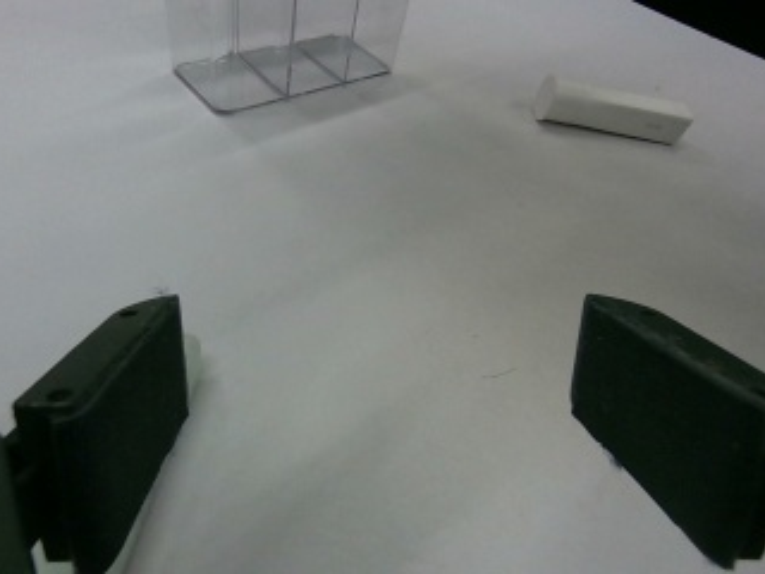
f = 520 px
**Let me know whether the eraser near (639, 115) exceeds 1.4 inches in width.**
No.

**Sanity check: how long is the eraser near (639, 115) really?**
~3.7 inches.

